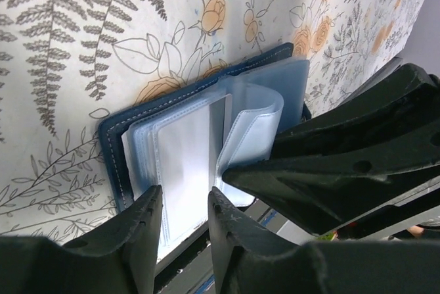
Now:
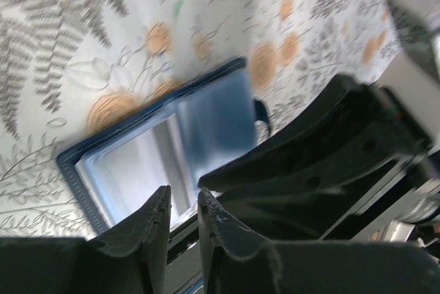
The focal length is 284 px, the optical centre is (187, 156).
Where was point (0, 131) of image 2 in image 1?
[35, 124]
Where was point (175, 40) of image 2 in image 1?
[228, 17]
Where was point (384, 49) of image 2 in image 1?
[389, 39]
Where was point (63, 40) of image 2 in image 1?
[116, 8]
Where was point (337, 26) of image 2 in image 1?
[361, 12]
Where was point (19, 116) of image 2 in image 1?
[57, 106]
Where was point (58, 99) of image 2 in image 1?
[103, 85]
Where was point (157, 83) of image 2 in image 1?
[206, 66]
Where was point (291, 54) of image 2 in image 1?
[322, 40]
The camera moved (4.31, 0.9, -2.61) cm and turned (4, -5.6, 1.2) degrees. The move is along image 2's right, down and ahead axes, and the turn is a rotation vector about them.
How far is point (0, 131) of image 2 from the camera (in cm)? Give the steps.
Same point in image 1: (35, 124)
Lens distortion: small
With the camera's turn undone = (35, 124) rotated by (-4, 5.6, -1.2) degrees = (69, 148)
Disparity in x = 69 - 0 = 69 px
Pixels from centre = 69 - 187 = -118 px
Depth = (focal length · move right - pixels from centre · move ahead) / disparity = (284 · 4.31 - (-118) · (-2.61)) / 69 = (1224.04 - 307.98) / 69 = 916.06 / 69 = 13.3 cm
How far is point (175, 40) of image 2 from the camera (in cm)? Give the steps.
Same point in image 1: (228, 17)
Lens distortion: small
With the camera's turn undone = (228, 17) rotated by (-4, 5.6, -1.2) degrees = (252, 37)
Disparity in x = 252 - 175 = 77 px
Pixels from centre = 252 - 187 = 65 px
Depth = (focal length · move right - pixels from centre · move ahead) / disparity = (284 · 4.31 - 65 · (-2.61)) / 77 = (1224.04 - (-169.65)) / 77 = 1393.69 / 77 = 18.1 cm
